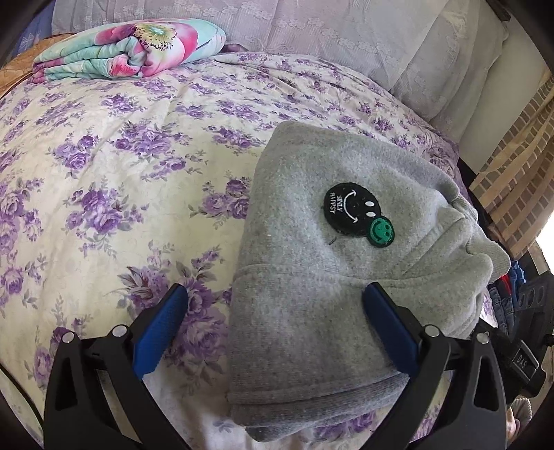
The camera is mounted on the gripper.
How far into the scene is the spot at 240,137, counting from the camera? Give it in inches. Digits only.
9
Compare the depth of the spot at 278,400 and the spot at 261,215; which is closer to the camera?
spot at 278,400
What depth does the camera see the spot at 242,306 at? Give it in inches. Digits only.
3
